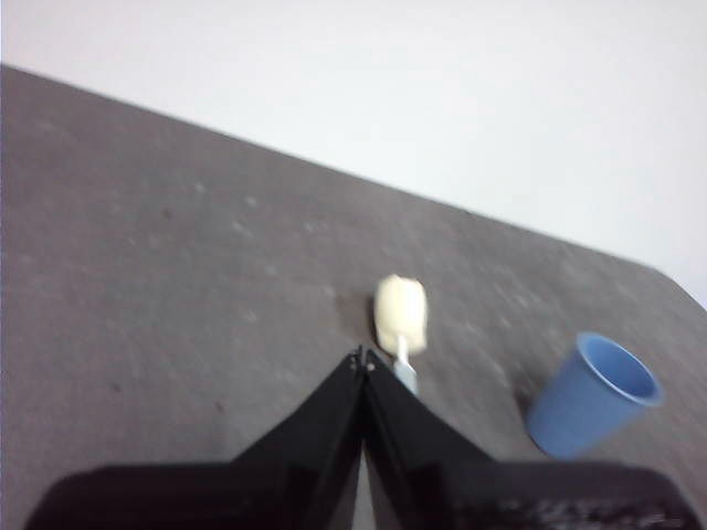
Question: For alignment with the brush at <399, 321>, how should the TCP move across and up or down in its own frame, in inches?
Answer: right 1.4 in and down 6.0 in

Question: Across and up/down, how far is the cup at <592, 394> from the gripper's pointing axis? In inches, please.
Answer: right 7.9 in and down 7.5 in

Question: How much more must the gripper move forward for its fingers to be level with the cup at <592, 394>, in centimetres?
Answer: 27.0 cm

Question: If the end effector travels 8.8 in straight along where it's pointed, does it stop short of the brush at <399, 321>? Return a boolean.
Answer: true

